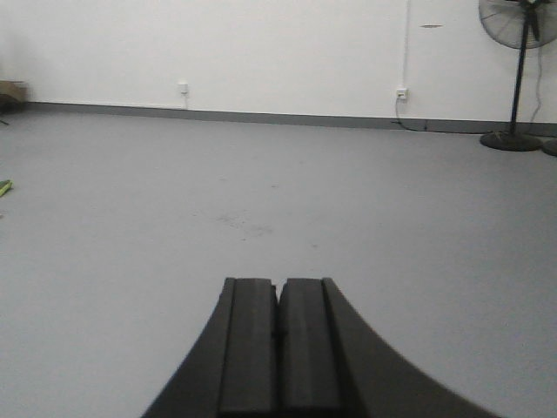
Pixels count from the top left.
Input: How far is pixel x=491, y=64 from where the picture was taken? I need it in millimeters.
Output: Roughly 3237 millimeters
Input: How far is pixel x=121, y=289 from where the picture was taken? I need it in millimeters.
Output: Roughly 1729 millimeters
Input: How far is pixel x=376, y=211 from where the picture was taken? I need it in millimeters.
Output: Roughly 2263 millimeters
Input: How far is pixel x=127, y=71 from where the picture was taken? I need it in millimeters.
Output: Roughly 4428 millimeters
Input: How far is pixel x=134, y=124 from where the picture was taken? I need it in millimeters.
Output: Roughly 4290 millimeters
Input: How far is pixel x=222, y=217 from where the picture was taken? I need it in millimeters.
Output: Roughly 2286 millimeters
